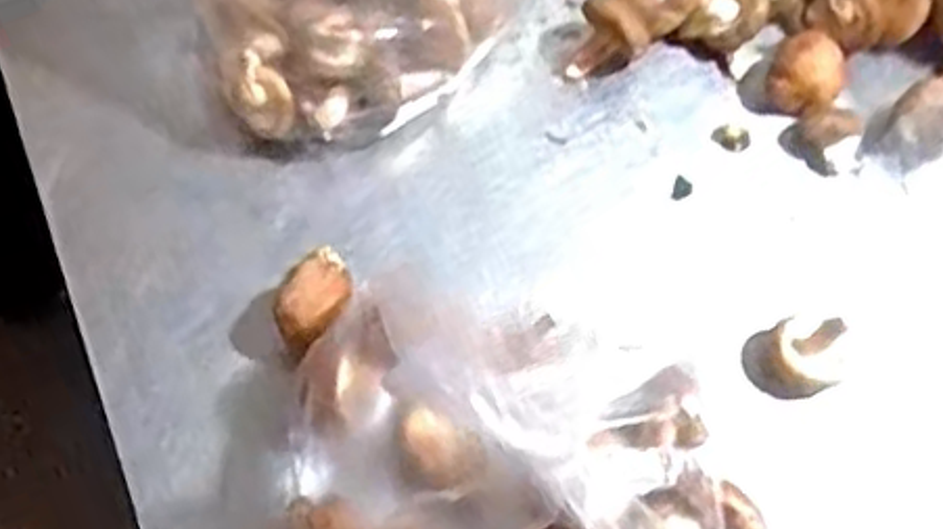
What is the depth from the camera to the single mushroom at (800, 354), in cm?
58.3
